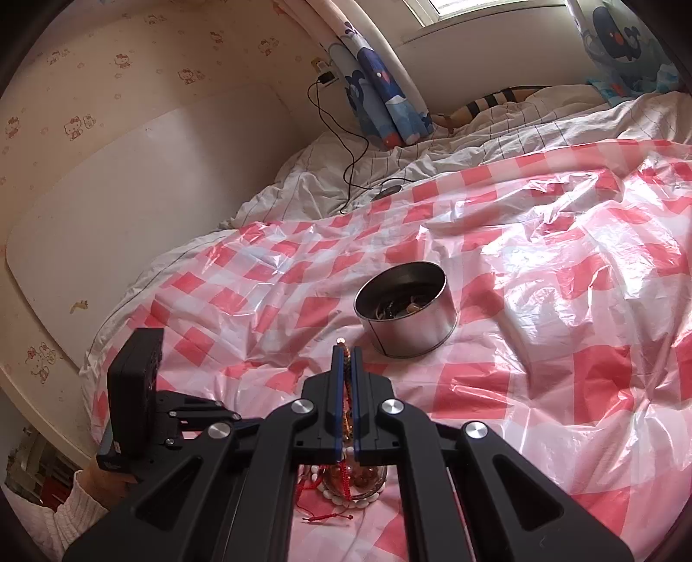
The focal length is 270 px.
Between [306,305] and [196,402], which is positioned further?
[306,305]

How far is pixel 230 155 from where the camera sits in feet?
2.845

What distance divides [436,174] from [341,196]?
311mm

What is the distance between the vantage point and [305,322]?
1.203 feet

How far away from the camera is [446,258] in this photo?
0.330m

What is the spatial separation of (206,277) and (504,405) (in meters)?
0.543

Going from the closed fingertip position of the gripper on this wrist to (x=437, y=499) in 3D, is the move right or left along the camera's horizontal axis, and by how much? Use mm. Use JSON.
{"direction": "right", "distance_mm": 18}

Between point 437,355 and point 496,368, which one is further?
point 437,355

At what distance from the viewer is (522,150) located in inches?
17.44

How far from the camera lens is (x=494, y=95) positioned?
64.3 centimetres

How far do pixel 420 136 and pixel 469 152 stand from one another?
260 mm

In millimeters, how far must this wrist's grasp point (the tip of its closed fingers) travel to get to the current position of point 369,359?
144

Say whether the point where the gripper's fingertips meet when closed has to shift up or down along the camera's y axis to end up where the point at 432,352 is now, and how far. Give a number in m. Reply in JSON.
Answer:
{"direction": "down", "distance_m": 0.022}

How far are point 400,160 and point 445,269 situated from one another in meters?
0.574

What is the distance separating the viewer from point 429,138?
2.445 feet

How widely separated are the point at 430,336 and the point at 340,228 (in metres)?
0.437

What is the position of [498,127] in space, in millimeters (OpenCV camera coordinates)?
(423, -455, 553)

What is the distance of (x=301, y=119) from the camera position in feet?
3.556

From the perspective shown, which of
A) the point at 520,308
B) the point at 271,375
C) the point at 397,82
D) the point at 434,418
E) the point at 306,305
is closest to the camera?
the point at 434,418

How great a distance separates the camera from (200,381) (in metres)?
0.358

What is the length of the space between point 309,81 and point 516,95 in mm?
875

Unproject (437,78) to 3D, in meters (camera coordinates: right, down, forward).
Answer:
(0.335, -0.793, 0.715)

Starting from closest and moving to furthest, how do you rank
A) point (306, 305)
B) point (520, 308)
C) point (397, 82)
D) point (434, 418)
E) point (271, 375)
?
point (434, 418), point (520, 308), point (271, 375), point (306, 305), point (397, 82)

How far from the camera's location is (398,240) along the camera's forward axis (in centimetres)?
41.1

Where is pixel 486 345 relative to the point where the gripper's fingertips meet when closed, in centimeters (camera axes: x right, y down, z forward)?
(11.9, 1.1, 7.5)

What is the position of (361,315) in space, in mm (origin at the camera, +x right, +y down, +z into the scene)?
(14, 24, 256)

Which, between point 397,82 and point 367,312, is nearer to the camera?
point 367,312
